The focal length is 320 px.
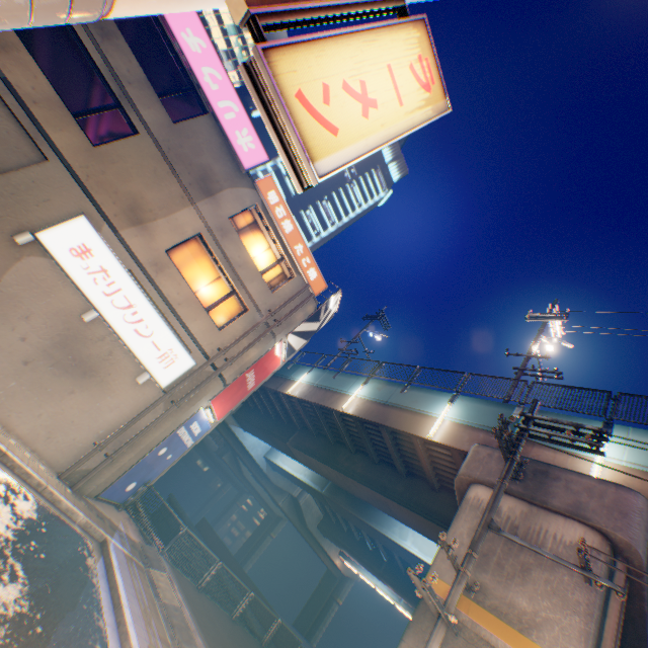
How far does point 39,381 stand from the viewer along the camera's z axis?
9.85 meters

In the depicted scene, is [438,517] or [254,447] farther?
[254,447]

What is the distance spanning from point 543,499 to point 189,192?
49.8 ft

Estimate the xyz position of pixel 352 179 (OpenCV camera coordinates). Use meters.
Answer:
(5.08, -25.38, 57.00)

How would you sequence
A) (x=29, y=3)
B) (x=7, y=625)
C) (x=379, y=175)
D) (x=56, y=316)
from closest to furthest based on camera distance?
(x=29, y=3) < (x=7, y=625) < (x=56, y=316) < (x=379, y=175)

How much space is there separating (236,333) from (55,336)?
5.97m

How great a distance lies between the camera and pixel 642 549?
7.16m

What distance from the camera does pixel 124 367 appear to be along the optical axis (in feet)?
36.9

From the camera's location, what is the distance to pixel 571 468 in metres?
9.55

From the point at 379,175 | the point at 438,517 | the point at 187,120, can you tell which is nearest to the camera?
the point at 187,120

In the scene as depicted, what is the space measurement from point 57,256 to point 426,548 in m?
21.4

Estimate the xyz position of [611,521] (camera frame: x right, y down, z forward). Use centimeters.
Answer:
(662, 456, 747)

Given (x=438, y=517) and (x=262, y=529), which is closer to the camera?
(x=438, y=517)

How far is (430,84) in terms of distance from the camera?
4.98 meters

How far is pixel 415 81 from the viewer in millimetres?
4734

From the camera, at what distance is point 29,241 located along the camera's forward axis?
945cm

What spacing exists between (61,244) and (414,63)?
10.8 metres

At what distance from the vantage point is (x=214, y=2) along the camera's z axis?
332 centimetres

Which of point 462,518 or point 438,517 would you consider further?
point 438,517

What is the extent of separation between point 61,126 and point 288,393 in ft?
52.2

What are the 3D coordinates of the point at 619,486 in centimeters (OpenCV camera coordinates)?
(726, 400, 797)

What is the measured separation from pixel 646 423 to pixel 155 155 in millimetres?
18161

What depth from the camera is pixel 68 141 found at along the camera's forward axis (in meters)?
10.2
